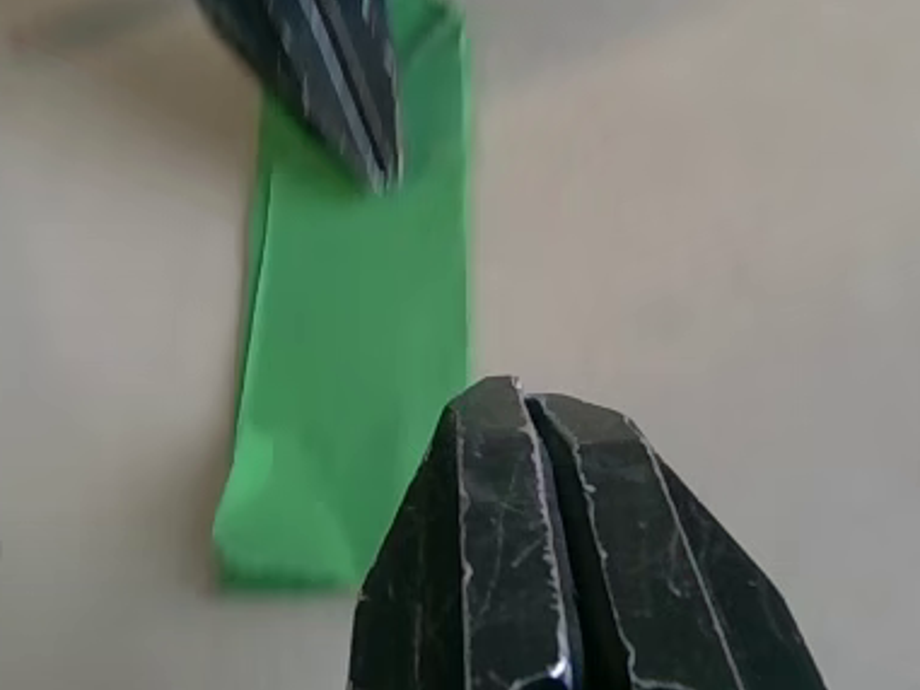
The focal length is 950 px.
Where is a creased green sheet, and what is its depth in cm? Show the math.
Position in the image: (356, 358)
Edges: (249, 272), (470, 298)
Span in pixels = sqrt((470 - 249)**2 + (298 - 272)**2) = 223 px
Actual span ~ 3.6 cm
Depth = focal length * actual span / span in pixels = 950 * 3.6 / 223 = 15.3 cm
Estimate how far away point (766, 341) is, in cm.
14.0
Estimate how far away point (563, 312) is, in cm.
14.4
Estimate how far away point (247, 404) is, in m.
0.14
